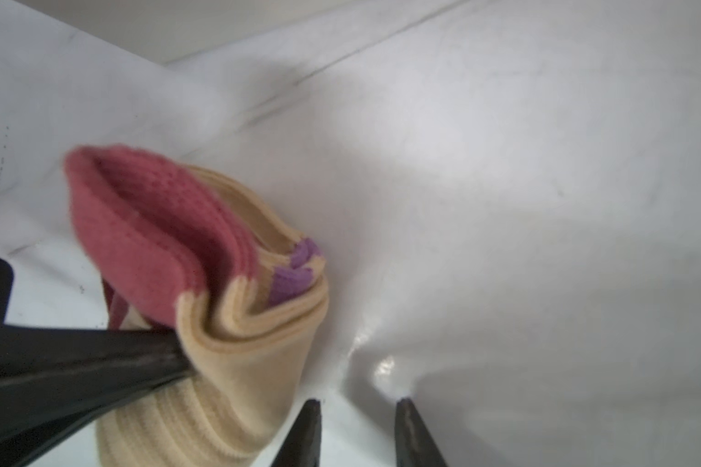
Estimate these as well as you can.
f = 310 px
Question: Sideways and up-down adjustment to point the claw at the socks located at (x=212, y=342)? Report lengths in cm.
Answer: Left by 2.8 centimeters, up by 4.2 centimeters.

